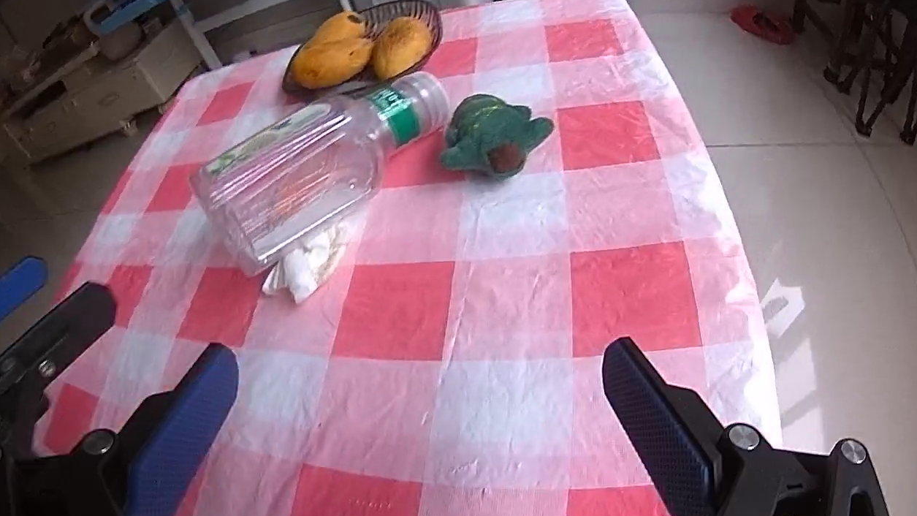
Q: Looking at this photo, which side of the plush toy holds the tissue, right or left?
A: left
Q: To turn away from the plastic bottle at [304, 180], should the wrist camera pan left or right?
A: right
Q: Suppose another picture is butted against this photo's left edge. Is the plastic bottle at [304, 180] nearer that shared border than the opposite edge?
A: yes
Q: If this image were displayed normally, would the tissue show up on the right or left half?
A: left
